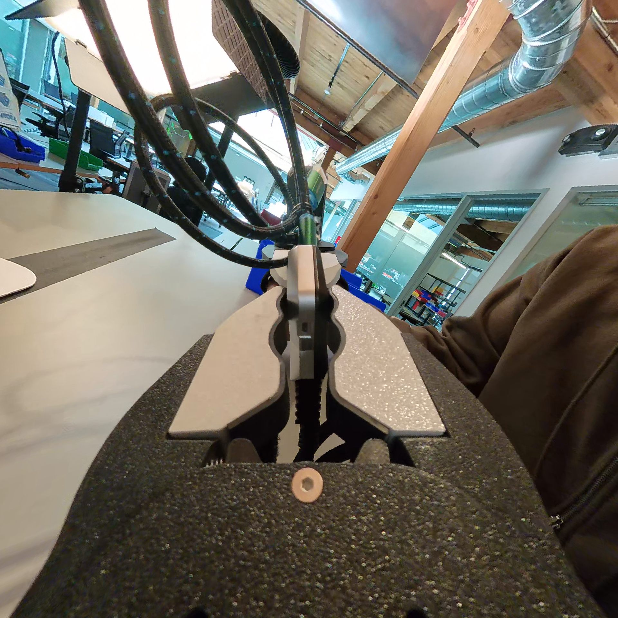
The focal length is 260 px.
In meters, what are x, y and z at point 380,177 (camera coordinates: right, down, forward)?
(0.489, -0.898, 1.771)

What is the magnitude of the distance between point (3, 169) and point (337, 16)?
371.6 centimetres

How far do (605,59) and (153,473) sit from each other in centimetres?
286.8

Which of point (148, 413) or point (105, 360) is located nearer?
point (148, 413)

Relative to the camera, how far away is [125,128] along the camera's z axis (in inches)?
187.29

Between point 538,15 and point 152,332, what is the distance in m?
2.13

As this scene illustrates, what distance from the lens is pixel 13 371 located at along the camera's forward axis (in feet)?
0.54

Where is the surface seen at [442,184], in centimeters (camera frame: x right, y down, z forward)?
(182.4, -170.1, 354.5)

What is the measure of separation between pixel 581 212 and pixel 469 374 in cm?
246.2

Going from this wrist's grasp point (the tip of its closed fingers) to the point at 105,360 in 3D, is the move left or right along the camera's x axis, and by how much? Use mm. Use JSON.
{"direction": "left", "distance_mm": 162}

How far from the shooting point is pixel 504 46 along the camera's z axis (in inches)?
79.88

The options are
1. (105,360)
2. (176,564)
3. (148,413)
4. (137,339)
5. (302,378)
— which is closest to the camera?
(176,564)

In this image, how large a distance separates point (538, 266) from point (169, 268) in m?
0.57

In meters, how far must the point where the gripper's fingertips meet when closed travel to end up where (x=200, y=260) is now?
0.44

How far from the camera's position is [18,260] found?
0.26 metres

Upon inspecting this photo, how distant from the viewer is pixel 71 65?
0.39 m

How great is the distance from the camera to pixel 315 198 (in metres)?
0.20

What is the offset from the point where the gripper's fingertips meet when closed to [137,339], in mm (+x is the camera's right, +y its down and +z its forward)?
(-161, 38, 101)

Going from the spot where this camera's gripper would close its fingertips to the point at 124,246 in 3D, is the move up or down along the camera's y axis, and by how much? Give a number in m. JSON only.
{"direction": "up", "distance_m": 0.087}

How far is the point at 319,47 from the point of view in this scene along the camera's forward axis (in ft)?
12.47

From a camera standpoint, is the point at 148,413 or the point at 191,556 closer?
the point at 191,556

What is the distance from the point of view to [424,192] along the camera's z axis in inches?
153.41

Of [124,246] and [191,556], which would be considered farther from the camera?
[124,246]

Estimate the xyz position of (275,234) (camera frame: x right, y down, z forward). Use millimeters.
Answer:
(-17, -37, 130)

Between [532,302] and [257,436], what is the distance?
16.90 inches

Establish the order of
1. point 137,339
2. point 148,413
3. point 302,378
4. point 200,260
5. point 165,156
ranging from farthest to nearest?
point 200,260
point 137,339
point 302,378
point 165,156
point 148,413

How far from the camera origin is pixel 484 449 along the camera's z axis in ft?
0.19
